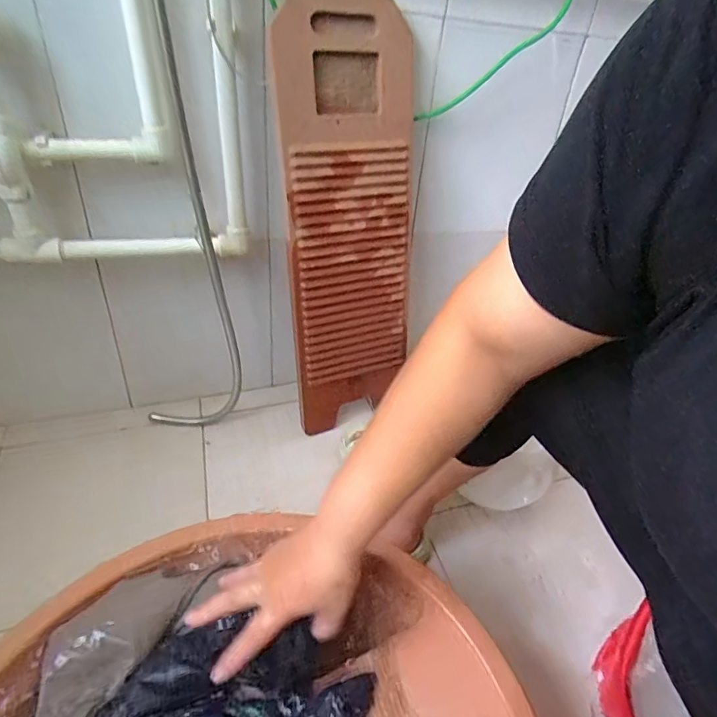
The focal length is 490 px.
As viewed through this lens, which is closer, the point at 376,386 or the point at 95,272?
the point at 95,272

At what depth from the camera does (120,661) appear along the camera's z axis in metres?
0.459

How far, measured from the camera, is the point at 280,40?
57.3cm

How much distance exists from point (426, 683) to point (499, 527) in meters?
0.316

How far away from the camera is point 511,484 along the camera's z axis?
2.457ft

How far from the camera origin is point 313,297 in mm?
743

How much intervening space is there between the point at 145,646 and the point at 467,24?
834 mm

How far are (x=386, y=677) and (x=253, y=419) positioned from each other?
0.523 m

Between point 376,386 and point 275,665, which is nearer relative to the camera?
point 275,665

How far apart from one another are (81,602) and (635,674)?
549 millimetres

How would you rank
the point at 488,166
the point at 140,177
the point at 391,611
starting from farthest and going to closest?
1. the point at 488,166
2. the point at 140,177
3. the point at 391,611

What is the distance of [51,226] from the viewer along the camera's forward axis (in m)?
0.649

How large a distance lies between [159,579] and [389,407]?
0.303 metres

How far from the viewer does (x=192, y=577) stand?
518 mm

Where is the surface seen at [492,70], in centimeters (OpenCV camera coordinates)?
(19.5, -42.0, 67.8)

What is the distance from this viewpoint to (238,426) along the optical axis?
2.909ft

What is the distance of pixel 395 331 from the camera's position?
2.731 feet

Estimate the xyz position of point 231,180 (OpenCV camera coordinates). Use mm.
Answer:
(-210, -298, 810)

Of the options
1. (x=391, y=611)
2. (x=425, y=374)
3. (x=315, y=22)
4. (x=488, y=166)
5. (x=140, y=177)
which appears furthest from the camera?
(x=488, y=166)

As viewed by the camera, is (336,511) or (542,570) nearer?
(336,511)

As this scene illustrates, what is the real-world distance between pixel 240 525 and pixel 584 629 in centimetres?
44.9

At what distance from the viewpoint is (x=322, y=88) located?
61.8cm

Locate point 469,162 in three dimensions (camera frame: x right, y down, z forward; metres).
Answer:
(0.187, -0.331, 0.794)
